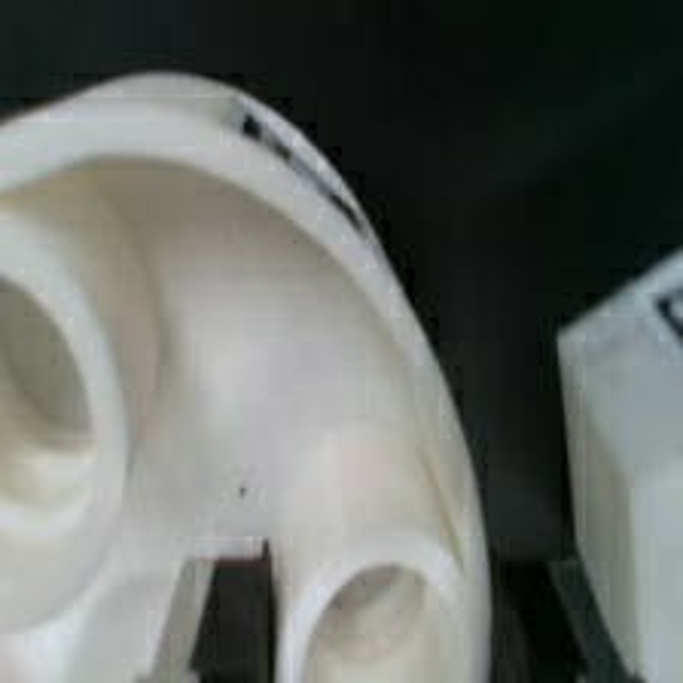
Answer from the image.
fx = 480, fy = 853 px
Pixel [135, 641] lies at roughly 8.6 cm from the camera.
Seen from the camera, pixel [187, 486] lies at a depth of 8.4 cm.
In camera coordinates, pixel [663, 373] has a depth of 9.2 cm.
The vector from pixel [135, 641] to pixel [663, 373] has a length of 10.1 cm.
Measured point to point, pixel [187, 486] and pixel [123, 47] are 4.3 cm apart.
